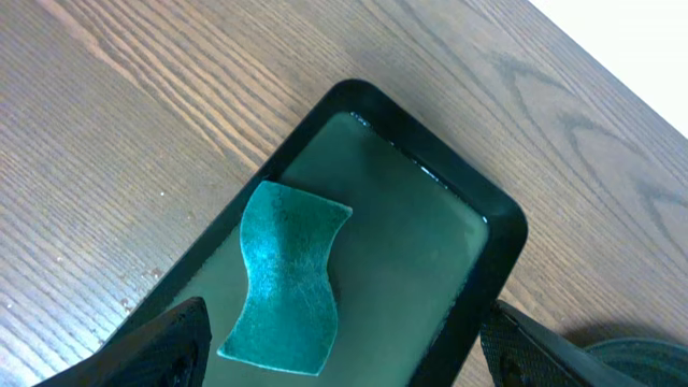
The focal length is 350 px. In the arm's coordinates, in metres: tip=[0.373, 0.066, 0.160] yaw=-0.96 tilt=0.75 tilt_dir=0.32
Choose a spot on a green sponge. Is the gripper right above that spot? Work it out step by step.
Green sponge: pixel (285, 281)
Going straight down, the gripper lands at: (290, 297)
Offset right in the image ~ -0.003 m
Offset up in the image ~ 0.011 m
Image right, in the arm's axes = (cos(yaw), sin(yaw)) = (cos(-0.96), sin(-0.96)) = (0.574, -0.819)
Image up, in the arm's axes = (-sin(yaw), cos(yaw)) = (0.819, 0.574)
Move = offset right * image right + offset up * image up = -0.003 * (0.574, -0.819) + 0.011 * (0.819, 0.574) = (0.007, 0.009) m
Target = tip + move = (0.373, 0.066) + (0.007, 0.009) = (0.380, 0.075) m
Distance to move = sqrt(0.007**2 + 0.009**2) = 0.011 m
Lined up (within 0.02 m)? 0.011 < 0.02, so yes
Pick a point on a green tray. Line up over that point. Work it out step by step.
Green tray: pixel (430, 227)
Going straight down, the gripper lands at: (290, 297)
Offset right in the image ~ 0.114 m
Offset up in the image ~ 0.055 m
Image right, in the arm's axes = (cos(yaw), sin(yaw)) = (cos(-0.96), sin(-0.96)) = (0.574, -0.819)
Image up, in the arm's axes = (-sin(yaw), cos(yaw)) = (0.819, 0.574)
Move = offset right * image right + offset up * image up = 0.114 * (0.574, -0.819) + 0.055 * (0.819, 0.574) = (0.110, -0.062) m
Target = tip + move = (0.373, 0.066) + (0.110, -0.062) = (0.483, 0.004) m
Distance to move = sqrt(0.110**2 + (-0.062)**2) = 0.126 m
Already lined up (within 0.02 m)? 0.126 >= 0.02, so no
